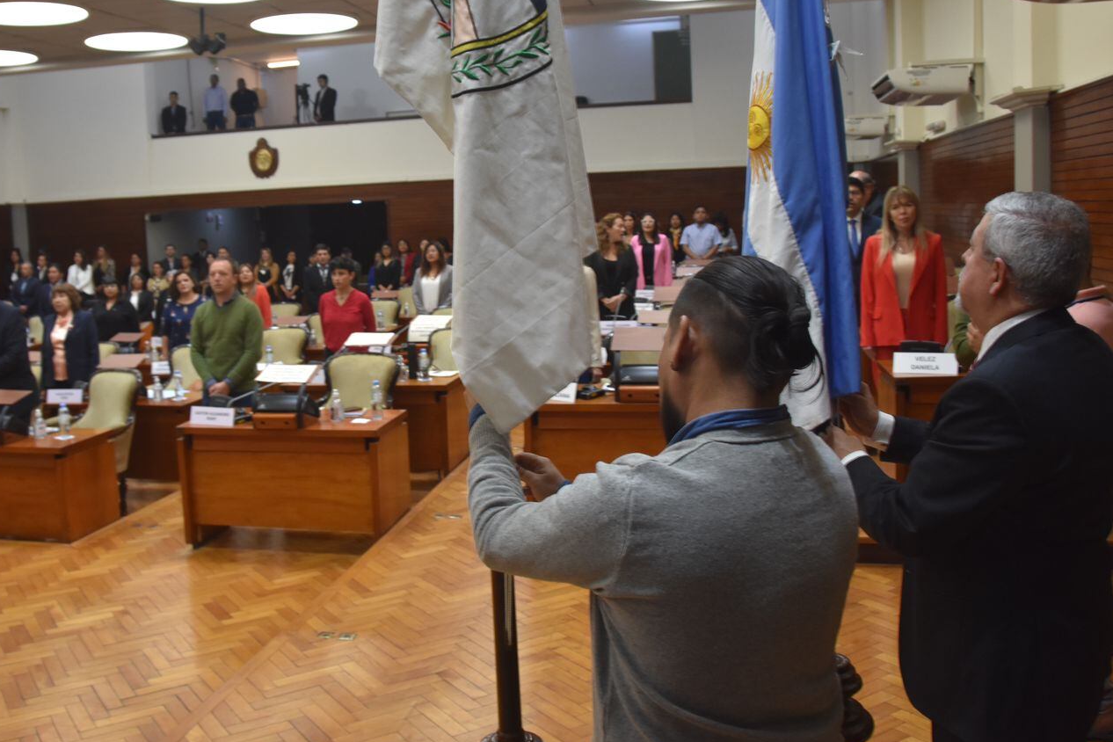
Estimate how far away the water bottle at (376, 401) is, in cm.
609.4
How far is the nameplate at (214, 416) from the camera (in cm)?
573.8
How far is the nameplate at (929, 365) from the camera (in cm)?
460.2
